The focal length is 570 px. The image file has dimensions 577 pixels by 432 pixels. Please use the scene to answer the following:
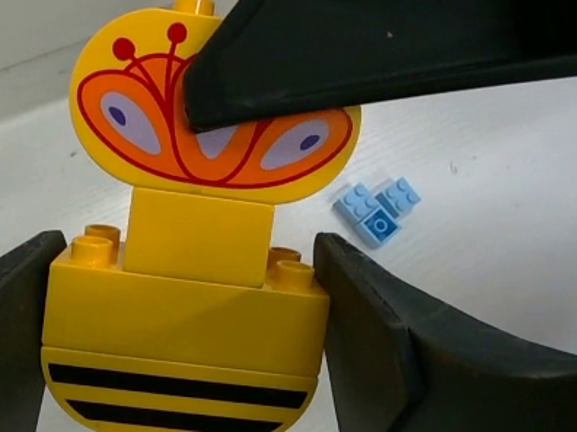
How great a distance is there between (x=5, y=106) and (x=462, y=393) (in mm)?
275

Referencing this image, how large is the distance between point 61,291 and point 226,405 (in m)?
0.044

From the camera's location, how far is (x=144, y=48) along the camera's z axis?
11.4 centimetres

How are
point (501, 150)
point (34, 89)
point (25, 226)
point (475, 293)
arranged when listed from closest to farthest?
point (25, 226) < point (34, 89) < point (475, 293) < point (501, 150)

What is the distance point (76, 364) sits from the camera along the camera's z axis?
4.80 inches

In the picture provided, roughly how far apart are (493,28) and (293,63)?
3.8 cm

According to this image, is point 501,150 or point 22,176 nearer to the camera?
point 22,176

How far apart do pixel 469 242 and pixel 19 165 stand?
0.777 ft

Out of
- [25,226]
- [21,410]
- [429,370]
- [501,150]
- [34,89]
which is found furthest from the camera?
[501,150]

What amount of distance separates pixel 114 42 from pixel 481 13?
7.2 centimetres

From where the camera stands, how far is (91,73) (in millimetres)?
114

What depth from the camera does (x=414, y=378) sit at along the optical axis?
0.089 metres

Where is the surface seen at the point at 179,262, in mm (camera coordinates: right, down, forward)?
(-24, 10, 124)

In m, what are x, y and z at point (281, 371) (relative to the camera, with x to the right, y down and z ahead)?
(-0.002, 0.034, 0.129)

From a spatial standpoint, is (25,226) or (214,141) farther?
(25,226)

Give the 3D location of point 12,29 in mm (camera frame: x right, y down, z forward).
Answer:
(-132, -89, 255)

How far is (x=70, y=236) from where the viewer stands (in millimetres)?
268

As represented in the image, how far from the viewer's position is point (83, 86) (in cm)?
11.4

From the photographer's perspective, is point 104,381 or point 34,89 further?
point 34,89

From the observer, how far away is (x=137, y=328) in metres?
0.123

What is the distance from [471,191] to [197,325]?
0.235 metres

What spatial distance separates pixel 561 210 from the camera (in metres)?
0.333

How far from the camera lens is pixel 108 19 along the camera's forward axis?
0.290 metres
